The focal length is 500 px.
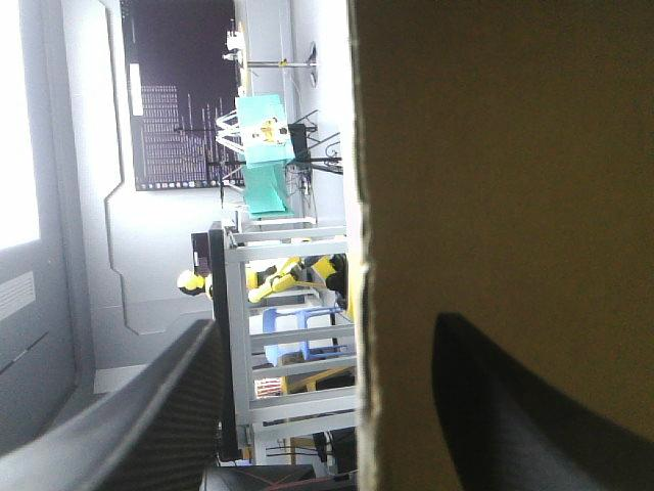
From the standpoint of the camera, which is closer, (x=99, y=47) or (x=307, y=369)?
(x=307, y=369)

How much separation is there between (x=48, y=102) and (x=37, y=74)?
9.75 inches

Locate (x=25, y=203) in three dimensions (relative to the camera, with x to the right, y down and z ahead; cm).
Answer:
(-218.7, -12.5, 374.6)

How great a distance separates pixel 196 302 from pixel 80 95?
1946mm

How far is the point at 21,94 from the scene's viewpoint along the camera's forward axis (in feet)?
12.114

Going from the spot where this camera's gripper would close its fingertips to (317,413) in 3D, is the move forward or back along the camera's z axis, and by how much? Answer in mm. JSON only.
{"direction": "forward", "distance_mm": 1501}

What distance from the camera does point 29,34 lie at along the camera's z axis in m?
3.791

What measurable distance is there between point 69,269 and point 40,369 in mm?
817

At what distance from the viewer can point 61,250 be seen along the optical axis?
4.234 m

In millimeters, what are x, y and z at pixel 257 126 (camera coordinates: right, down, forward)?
(-412, -584, 3146)

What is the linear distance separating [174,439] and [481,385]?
51 mm

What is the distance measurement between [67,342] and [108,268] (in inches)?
27.85

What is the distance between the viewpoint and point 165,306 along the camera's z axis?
14.587ft

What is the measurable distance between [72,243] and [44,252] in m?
0.278

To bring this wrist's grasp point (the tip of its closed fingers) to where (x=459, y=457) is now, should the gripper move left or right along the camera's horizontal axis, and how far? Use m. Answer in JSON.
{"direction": "right", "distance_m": 0.024}

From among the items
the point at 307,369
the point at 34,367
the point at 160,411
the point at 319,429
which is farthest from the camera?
the point at 34,367

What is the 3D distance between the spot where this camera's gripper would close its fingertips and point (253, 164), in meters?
3.093

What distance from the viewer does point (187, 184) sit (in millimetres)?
4265

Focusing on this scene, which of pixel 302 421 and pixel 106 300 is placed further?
pixel 106 300

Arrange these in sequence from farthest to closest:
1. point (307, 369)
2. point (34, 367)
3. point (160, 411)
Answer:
point (34, 367), point (307, 369), point (160, 411)

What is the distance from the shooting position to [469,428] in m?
0.090

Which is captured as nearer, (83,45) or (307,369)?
(307,369)

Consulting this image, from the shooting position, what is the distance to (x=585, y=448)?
6.7 cm

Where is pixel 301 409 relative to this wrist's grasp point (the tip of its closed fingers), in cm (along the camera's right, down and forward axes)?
(-6.8, 56.3, 147.0)

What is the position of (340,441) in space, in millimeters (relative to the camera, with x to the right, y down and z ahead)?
(66, 830, 1905)

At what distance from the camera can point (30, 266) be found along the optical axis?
3798 millimetres

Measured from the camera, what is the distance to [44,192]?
3995 mm
